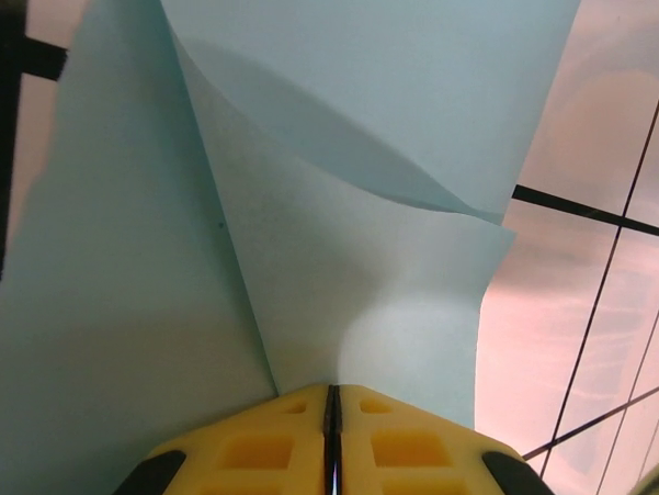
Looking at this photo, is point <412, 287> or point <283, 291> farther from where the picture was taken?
point <412, 287>

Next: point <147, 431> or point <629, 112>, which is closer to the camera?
point <147, 431>

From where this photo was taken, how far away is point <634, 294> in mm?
208

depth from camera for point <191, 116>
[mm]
62

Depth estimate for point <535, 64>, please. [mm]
110

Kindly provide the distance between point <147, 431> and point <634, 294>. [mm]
224

